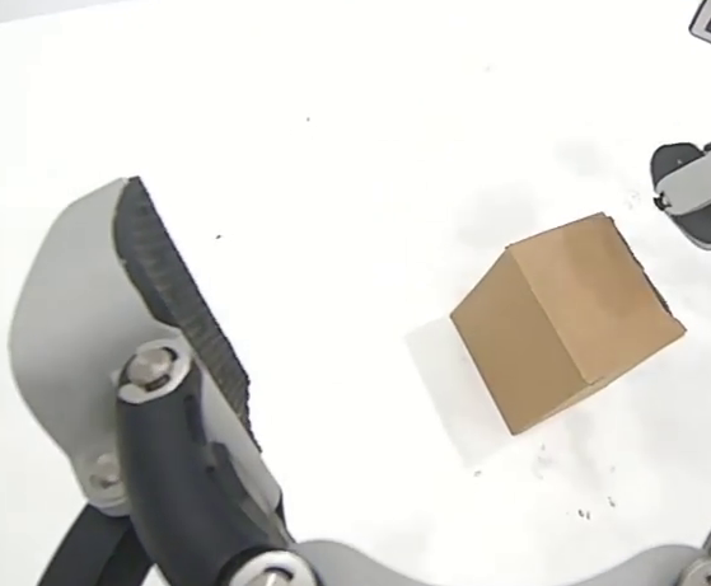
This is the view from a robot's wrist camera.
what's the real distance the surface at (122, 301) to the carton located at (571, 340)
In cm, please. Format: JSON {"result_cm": 24.5}
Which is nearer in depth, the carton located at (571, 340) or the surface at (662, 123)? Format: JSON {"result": "carton located at (571, 340)"}
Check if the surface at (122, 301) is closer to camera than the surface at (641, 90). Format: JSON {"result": true}
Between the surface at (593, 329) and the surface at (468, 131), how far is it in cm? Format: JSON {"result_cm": 21.5}
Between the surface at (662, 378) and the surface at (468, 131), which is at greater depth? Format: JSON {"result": "surface at (468, 131)"}
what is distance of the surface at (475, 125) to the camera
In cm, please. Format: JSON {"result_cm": 45.8}
